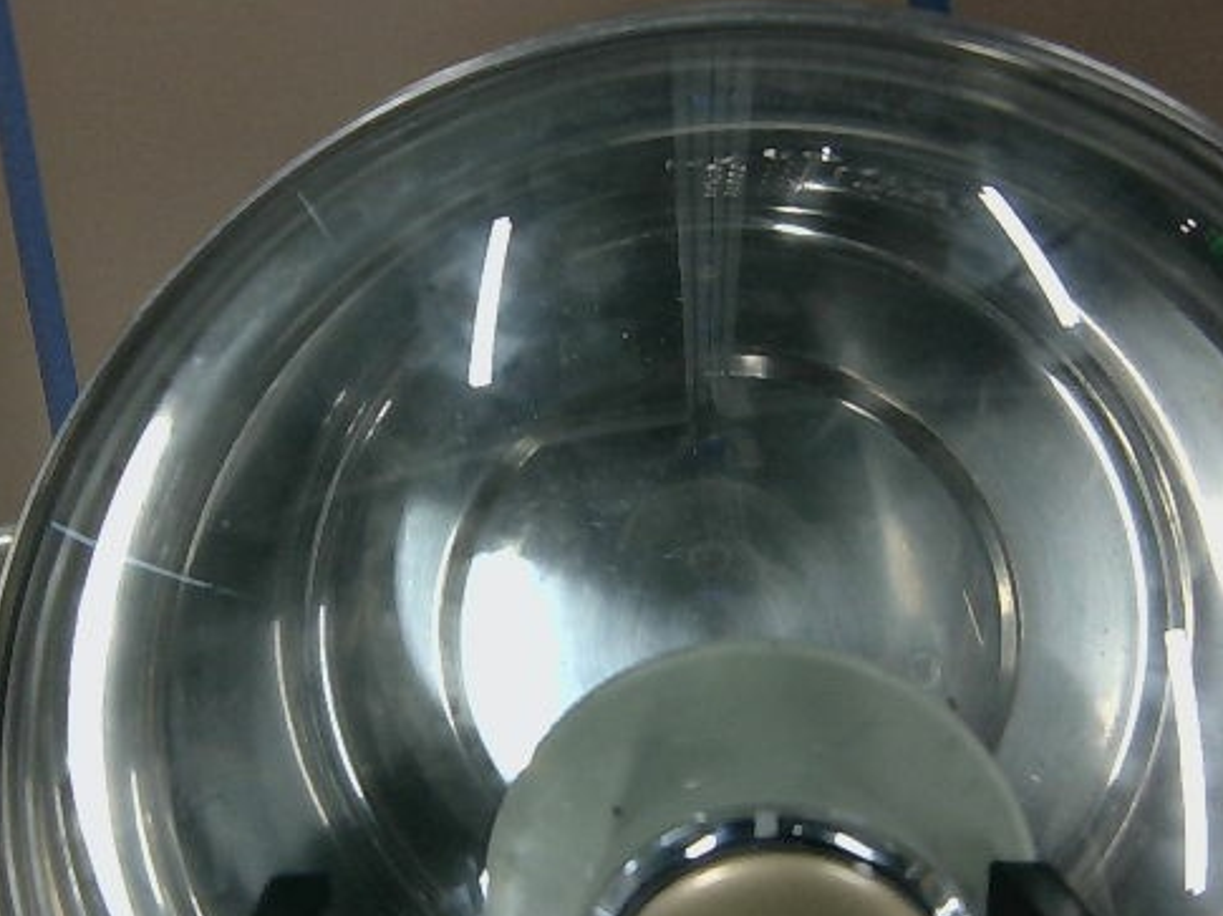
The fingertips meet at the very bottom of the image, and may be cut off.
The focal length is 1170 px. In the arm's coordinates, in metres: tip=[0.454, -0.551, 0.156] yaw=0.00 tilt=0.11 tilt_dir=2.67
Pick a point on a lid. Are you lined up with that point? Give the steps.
Lid: pixel (881, 339)
Spot straight below the gripper: (651, 902)
Gap right in the picture ≈ 0.048 m
Gap up in the picture ≈ 0.082 m
Picture right, in the arm's axes = (cos(yaw), sin(yaw)) = (cos(0.00), sin(0.00)) = (1.000, 0.000)
Picture up, in the arm's axes = (-sin(yaw), cos(yaw)) = (0.000, 1.000)
Move = gap right · picture right + gap up · picture up = 0.048 · (1.000, 0.000) + 0.082 · (0.000, 1.000) = (0.048, 0.082) m
New position = tip + move = (0.454, -0.551) + (0.048, 0.082) = (0.502, -0.469) m
Distance to move = √(0.048² + 0.082²) = 0.095 m
Lined up (within 0.02 m)? 0.095 ≥ 0.02, so no
